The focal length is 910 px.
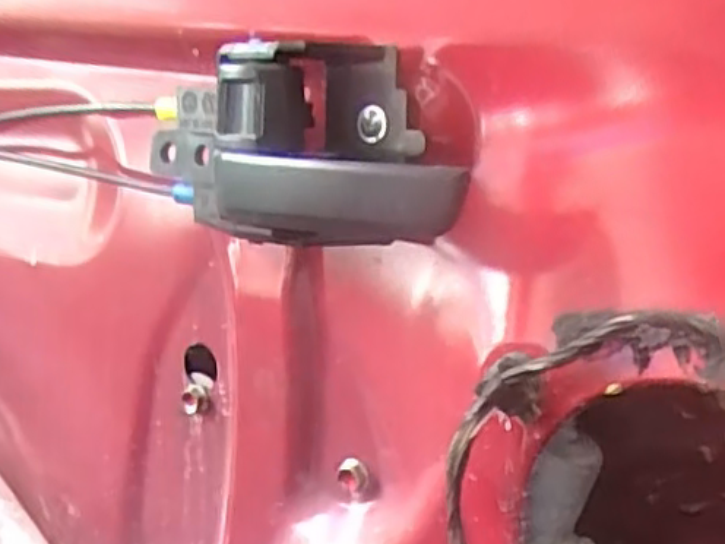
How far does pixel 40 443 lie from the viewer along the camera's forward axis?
47.7 centimetres

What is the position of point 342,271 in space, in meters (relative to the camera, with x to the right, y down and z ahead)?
(-0.007, 0.000, 0.331)

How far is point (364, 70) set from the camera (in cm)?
31.5

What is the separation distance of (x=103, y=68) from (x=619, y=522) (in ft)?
0.968

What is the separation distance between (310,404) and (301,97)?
0.117m

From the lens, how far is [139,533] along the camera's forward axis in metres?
0.423

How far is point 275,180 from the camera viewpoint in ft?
0.938

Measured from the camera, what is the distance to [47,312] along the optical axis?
500mm

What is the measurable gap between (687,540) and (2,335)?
0.377 metres

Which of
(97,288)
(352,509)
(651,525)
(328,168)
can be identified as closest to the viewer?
(328,168)

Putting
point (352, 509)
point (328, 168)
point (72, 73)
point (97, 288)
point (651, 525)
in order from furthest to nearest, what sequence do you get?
point (97, 288) → point (72, 73) → point (651, 525) → point (352, 509) → point (328, 168)

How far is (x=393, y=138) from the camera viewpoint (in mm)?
296

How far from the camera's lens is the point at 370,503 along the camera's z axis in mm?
334

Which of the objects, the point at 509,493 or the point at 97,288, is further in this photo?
the point at 97,288

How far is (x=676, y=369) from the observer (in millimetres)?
249

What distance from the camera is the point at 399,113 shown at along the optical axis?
29.3 cm

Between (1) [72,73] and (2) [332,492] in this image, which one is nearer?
(2) [332,492]

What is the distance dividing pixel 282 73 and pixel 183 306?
0.138 meters

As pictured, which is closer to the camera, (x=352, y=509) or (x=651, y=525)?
(x=352, y=509)

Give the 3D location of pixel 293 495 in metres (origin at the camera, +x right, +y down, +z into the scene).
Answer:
(-0.027, 0.087, 0.354)

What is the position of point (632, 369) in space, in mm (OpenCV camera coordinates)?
(76, 28, 258)

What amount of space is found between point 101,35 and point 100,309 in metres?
0.143

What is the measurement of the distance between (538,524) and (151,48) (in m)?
0.247
